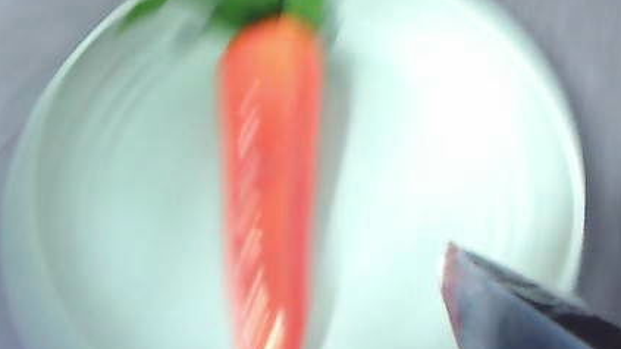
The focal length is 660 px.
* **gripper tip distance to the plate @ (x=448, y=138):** 14.1 cm.
